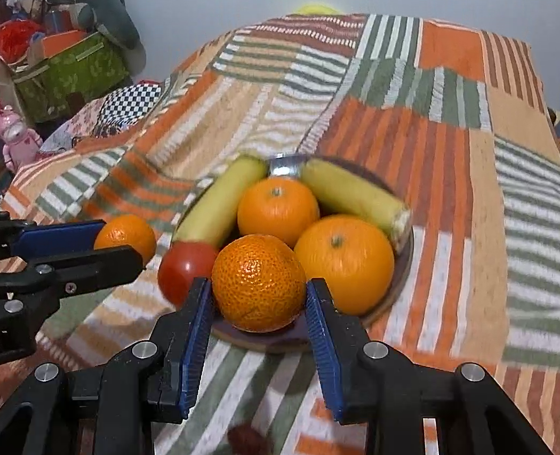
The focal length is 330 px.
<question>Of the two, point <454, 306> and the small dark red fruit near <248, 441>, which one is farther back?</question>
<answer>Point <454, 306>.</answer>
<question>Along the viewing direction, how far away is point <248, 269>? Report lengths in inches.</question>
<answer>4.3 inches.</answer>
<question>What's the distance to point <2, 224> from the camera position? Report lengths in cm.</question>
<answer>12.7 centimetres.</answer>
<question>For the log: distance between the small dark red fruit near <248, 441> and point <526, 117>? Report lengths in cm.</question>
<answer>50.3 centimetres.</answer>
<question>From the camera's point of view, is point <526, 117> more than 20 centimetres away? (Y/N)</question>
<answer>Y.</answer>
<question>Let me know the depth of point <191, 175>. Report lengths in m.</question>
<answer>0.357 metres.</answer>
